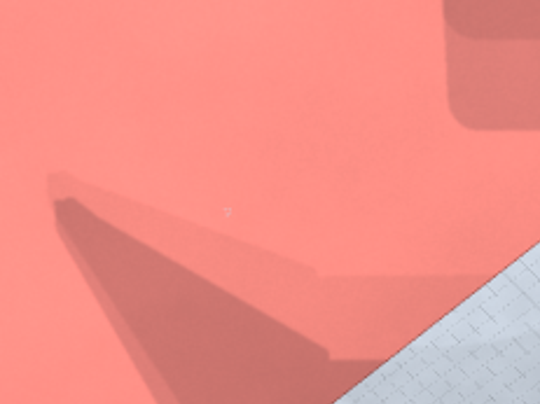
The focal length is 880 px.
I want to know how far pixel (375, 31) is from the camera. about 151 mm
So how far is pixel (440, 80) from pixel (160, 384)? about 81 mm
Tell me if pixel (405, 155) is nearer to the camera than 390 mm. yes
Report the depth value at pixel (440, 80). about 157 mm
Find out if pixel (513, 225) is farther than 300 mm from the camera no
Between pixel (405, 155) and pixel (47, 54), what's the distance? about 66 mm
